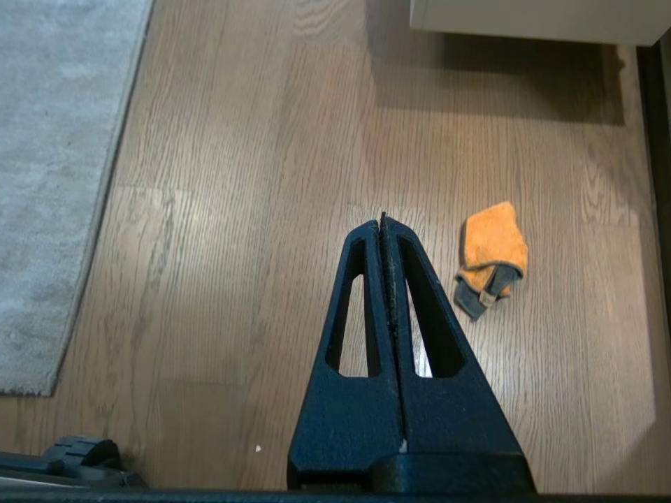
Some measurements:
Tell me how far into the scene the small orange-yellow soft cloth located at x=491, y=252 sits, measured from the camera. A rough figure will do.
658 millimetres
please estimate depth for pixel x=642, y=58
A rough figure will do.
777 millimetres
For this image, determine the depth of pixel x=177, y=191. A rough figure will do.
727 millimetres
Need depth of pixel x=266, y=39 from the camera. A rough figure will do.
802 millimetres
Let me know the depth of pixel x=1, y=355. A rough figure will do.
652 millimetres
